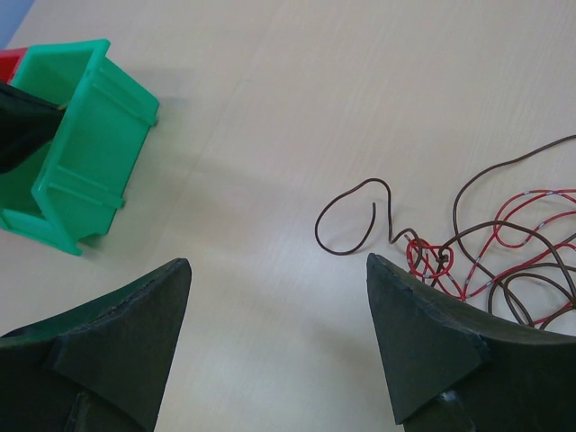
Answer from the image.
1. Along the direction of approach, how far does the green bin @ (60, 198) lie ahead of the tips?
The green bin @ (60, 198): 108 mm.
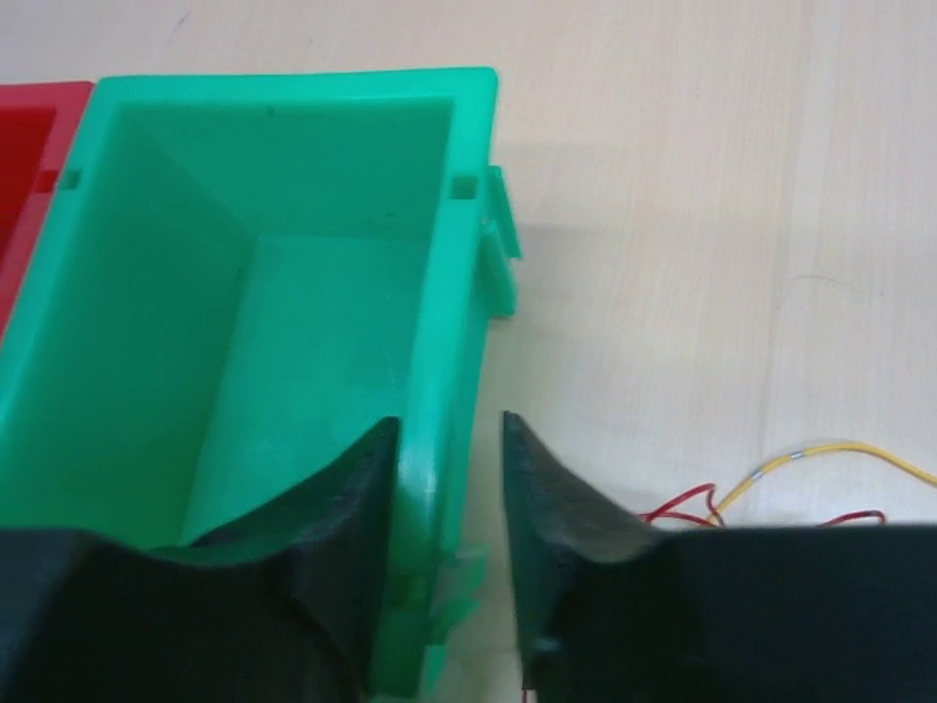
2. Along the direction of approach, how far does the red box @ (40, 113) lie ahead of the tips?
The red box @ (40, 113): 80 mm.
